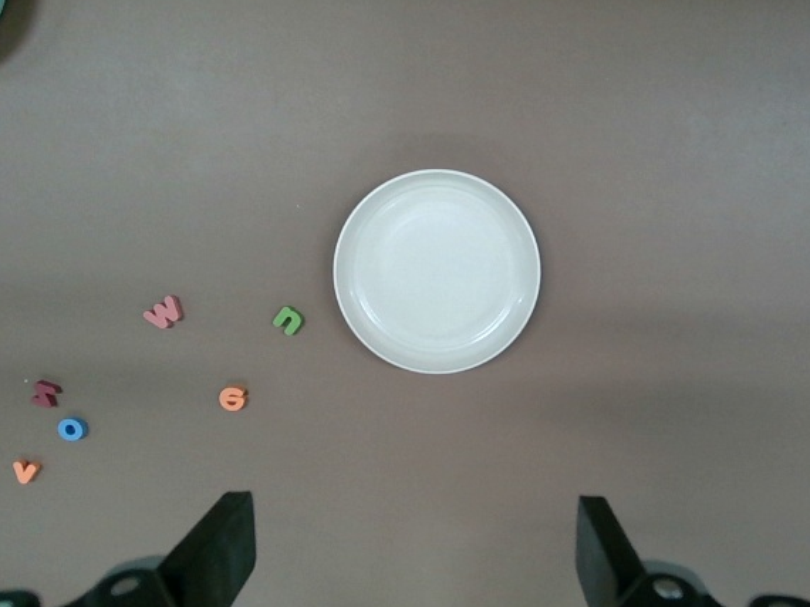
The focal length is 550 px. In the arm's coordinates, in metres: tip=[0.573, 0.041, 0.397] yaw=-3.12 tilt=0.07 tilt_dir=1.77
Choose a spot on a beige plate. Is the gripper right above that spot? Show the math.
Beige plate: at (436, 272)
Where the gripper would land: (437, 296)
Offset right in the picture ≈ 0.001 m
Offset up in the picture ≈ 0.024 m
Picture right, in the arm's axes = (cos(yaw), sin(yaw)) = (cos(-3.12), sin(-3.12)) = (-1.000, -0.022)
Picture up, in the arm's axes = (-sin(yaw), cos(yaw)) = (0.022, -1.000)
Move = offset right · picture right + offset up · picture up = 0.001 · (-1.000, -0.022) + 0.024 · (0.022, -1.000) = (0.000, -0.024) m
New position = tip + move = (0.573, 0.041) + (0.000, -0.024) = (0.573, 0.017) m
Distance to move = √(0.000² + (-0.024)²) = 0.024 m
Lined up (within 0.02 m)? 0.024 ≥ 0.02, so no
